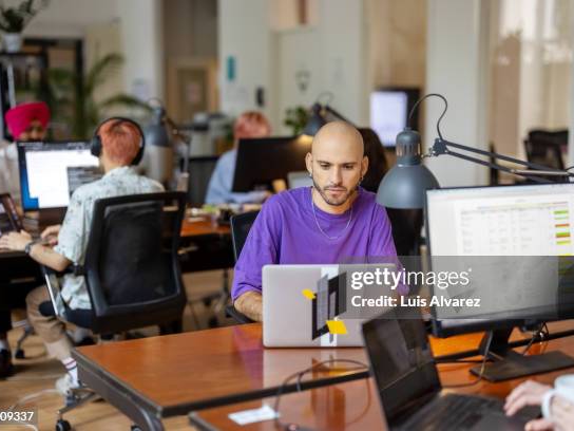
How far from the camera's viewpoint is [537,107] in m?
8.10

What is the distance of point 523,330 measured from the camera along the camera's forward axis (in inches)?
104

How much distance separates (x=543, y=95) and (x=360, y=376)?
6396 millimetres

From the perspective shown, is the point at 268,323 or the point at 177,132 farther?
the point at 177,132

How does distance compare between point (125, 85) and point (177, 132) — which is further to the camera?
point (125, 85)

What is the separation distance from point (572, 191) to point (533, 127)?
595cm

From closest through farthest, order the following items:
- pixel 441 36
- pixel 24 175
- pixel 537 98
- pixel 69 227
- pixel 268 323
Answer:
pixel 268 323 → pixel 69 227 → pixel 24 175 → pixel 441 36 → pixel 537 98

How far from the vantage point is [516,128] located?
8.10 meters

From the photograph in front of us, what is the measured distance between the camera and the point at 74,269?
149 inches

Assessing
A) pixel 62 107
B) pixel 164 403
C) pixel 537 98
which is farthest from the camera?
pixel 62 107

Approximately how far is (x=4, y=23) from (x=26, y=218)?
3.84 metres

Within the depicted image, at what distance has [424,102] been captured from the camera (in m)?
8.10

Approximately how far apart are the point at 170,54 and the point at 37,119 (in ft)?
26.5

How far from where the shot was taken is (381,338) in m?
1.94

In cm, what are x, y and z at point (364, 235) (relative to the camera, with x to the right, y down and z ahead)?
(25, 6, 287)

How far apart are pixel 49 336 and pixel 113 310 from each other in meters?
0.52

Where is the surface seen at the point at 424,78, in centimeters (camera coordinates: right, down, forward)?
(148, -147, 946)

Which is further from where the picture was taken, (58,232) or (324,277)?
(58,232)

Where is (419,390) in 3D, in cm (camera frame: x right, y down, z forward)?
(31, 41, 207)

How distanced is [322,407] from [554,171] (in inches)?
41.6

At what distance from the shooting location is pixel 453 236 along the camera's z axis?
227cm

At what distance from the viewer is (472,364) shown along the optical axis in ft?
7.77

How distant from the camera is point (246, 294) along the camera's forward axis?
2782 millimetres
